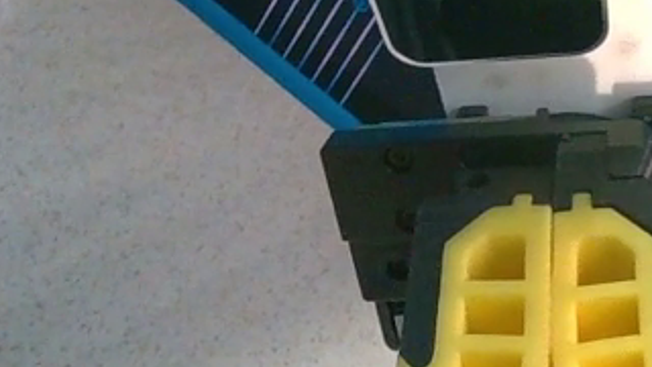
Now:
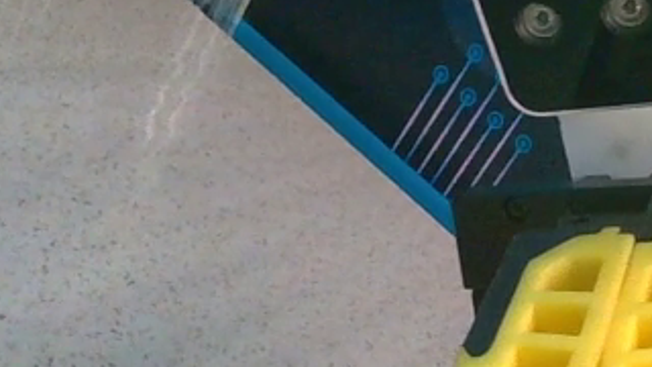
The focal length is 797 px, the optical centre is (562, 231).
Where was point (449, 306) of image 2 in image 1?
[320, 189]
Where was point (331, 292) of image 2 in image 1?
[196, 176]
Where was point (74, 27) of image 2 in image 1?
out of view
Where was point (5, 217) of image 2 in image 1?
out of view
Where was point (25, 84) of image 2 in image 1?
out of view
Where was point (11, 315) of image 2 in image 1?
out of view
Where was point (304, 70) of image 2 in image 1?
out of view
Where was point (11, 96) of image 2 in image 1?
out of view
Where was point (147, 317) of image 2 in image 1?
out of view
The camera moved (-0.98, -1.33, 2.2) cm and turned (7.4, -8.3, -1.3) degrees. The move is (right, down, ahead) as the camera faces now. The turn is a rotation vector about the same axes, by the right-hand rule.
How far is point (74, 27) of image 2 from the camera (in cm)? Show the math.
In image 1: out of view, so can't triangulate
Depth by eye ≈ 63.1 cm
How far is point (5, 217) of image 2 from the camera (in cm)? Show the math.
In image 1: out of view, so can't triangulate
Depth by eye ≈ 43.8 cm
